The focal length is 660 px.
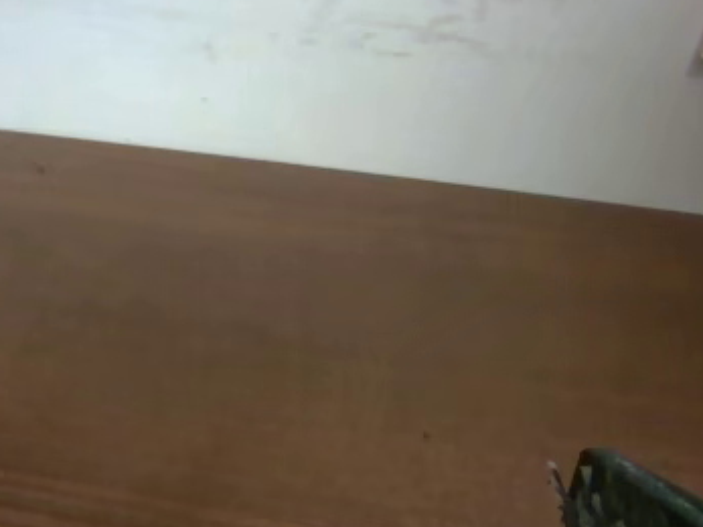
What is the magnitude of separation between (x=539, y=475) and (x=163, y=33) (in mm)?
448

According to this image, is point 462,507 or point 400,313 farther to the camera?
point 400,313

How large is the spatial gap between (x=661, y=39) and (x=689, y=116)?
0.079 m

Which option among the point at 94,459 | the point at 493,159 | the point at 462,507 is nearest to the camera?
the point at 94,459

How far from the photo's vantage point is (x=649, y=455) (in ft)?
1.210

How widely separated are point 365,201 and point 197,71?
0.622ft

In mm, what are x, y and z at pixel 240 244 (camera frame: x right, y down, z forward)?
(-83, -14, 478)

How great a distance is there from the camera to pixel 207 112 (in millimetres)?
589

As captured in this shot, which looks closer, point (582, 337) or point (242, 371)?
point (242, 371)

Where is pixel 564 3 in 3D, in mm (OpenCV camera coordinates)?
(173, -215, 561)

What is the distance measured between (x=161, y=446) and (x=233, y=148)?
36.0cm

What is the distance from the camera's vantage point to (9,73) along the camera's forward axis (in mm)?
557

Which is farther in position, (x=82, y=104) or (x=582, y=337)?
(x=82, y=104)

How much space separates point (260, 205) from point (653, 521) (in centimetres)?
47.5

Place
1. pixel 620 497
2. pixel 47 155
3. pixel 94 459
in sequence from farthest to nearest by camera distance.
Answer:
pixel 47 155, pixel 94 459, pixel 620 497

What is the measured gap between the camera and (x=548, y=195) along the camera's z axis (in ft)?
2.129

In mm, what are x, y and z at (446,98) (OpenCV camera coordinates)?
(83, -147, 597)

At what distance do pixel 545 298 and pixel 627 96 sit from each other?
23.3 centimetres

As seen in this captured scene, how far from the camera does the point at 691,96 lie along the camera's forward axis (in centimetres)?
60.9

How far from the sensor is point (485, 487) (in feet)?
1.072

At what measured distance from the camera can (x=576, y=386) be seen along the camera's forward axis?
40.8 cm

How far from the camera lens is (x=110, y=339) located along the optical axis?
14.36 inches

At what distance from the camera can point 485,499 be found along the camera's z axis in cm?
32.1
